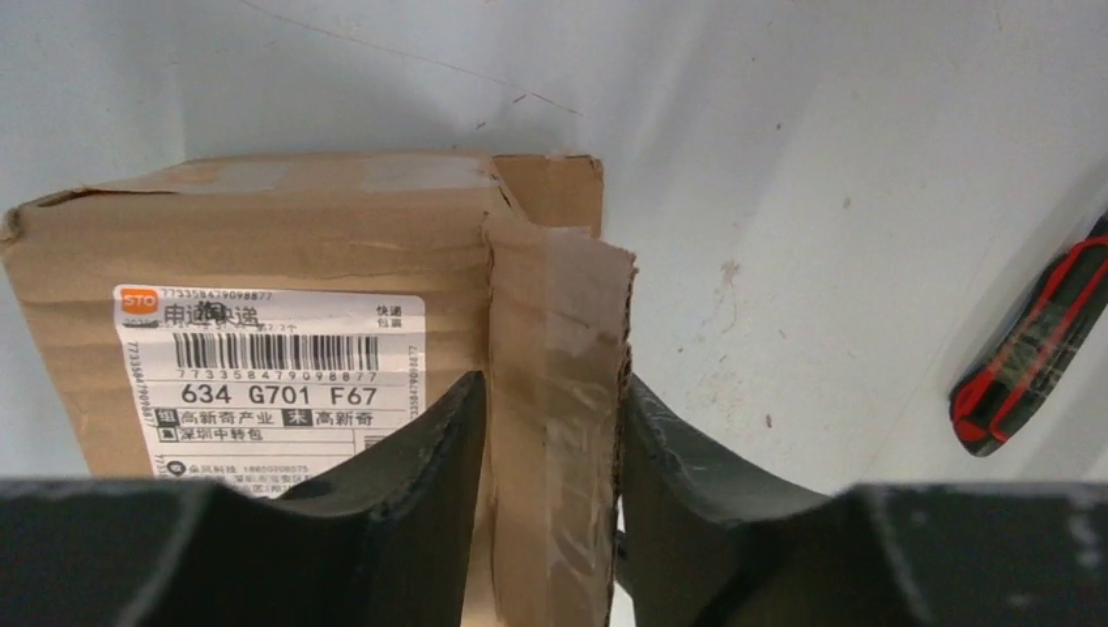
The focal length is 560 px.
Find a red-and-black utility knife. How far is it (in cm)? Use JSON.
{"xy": [998, 395], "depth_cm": 34.7}
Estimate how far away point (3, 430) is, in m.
0.239
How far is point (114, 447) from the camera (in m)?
0.145
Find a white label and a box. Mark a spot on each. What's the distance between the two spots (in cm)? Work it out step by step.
White label: at (275, 375), depth ≈ 13.8 cm
Box: at (209, 274), depth ≈ 13.2 cm
Difference across the image ≈ 2.7 cm
Depth difference = 13.8 - 13.2 = 0.6 cm
Straight-line distance = √(difference across the image² + depth difference²) = √(2.7² + 0.6²) = 2.8 cm
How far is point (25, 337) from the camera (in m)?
0.227
